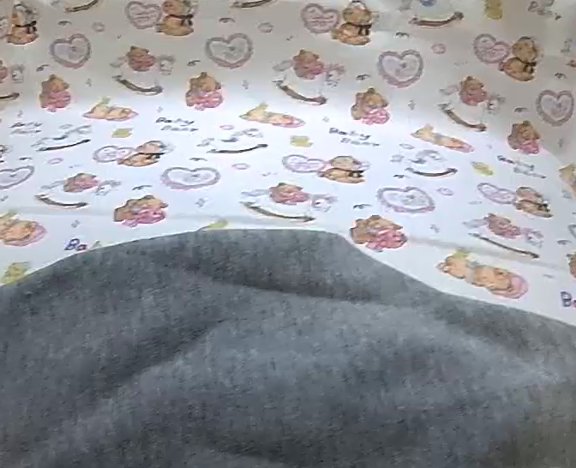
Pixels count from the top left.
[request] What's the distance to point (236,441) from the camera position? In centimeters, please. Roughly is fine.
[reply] 14 cm
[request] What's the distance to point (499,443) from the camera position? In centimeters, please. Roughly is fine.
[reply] 14 cm
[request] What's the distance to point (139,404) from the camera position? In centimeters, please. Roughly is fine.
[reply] 15 cm
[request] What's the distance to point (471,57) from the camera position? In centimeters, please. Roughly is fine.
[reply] 39 cm
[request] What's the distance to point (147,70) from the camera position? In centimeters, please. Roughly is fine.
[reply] 41 cm
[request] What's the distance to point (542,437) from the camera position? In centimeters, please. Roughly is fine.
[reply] 14 cm
